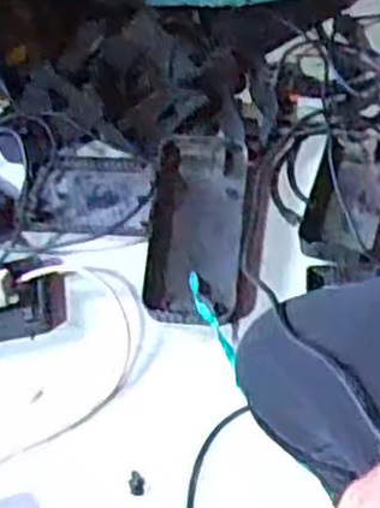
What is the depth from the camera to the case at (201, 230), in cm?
98.5
